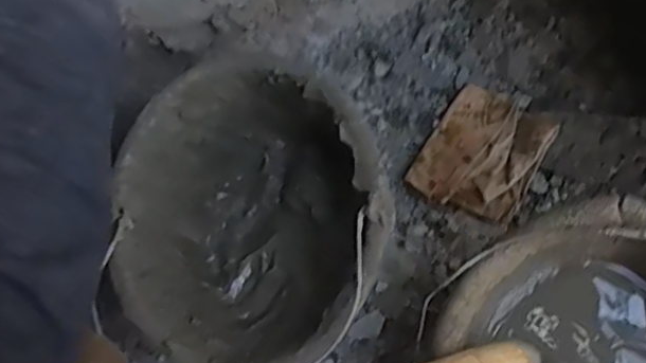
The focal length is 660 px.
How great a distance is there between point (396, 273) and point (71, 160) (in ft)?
1.35

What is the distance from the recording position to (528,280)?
534 millimetres

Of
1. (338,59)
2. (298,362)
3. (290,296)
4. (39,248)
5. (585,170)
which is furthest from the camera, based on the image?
(338,59)

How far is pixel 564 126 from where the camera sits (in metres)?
0.63

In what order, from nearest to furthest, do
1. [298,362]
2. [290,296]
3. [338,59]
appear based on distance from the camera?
[298,362] < [290,296] < [338,59]

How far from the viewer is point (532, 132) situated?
24.55 inches

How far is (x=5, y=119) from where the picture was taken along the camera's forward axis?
26.7 cm

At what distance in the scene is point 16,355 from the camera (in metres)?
0.26

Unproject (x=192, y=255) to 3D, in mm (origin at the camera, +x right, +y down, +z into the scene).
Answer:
(-118, 68, 628)

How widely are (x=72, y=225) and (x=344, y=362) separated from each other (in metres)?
0.40

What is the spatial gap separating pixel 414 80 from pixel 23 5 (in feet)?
1.57

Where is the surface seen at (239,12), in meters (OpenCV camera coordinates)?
(-0.073, -0.152, 0.601)

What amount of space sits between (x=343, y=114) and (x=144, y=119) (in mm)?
158

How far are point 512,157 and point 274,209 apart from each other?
235 mm

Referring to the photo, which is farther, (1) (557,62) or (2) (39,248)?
(1) (557,62)

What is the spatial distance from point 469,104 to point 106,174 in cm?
44.2

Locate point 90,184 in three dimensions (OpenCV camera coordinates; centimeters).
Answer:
(-9.7, 0.1, 29.2)

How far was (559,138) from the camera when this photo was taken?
0.62 m

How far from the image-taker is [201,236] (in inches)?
25.51

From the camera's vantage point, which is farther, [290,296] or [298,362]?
[290,296]

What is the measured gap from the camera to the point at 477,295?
1.574 ft

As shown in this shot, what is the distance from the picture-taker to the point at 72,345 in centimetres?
28.8
